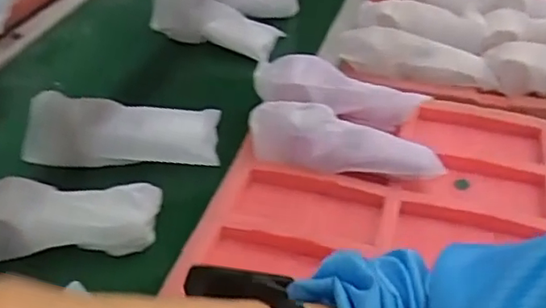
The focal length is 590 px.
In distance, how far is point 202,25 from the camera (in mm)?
834

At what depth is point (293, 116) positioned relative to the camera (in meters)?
0.598

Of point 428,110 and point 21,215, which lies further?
point 428,110

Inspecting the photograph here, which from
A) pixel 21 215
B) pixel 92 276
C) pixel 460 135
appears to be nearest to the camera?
pixel 21 215

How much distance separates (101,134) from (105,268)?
139mm

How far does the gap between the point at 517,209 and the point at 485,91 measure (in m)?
0.207

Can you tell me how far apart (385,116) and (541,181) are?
0.178 meters

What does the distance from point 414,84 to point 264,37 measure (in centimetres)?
22.7

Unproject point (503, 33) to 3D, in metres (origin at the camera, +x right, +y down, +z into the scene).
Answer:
(0.308, -0.161, 0.770)

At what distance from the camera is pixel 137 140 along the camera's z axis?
0.633m

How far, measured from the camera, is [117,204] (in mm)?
539

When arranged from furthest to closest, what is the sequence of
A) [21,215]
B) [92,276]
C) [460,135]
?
[460,135], [92,276], [21,215]

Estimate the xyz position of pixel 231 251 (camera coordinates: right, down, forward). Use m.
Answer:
(-0.038, 0.090, 0.542)

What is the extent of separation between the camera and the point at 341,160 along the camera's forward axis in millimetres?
590

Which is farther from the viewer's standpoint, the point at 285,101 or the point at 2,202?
the point at 285,101

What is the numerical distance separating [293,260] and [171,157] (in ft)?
0.613

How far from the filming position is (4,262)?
0.552 meters

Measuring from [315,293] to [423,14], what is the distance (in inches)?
21.58

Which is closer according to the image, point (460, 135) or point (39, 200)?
point (39, 200)

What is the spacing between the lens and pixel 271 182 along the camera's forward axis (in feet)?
1.984

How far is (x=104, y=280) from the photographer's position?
23.26 inches

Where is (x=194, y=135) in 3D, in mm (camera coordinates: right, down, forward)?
(-86, -20, 651)

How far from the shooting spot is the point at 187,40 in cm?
85.8
